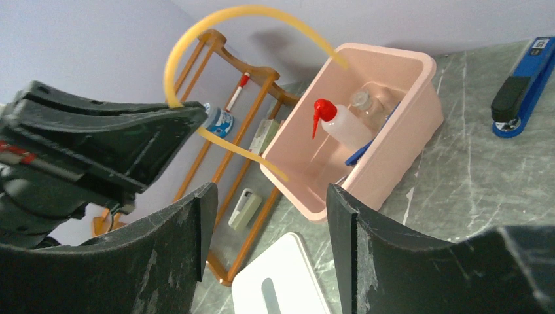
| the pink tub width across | 0.288 m |
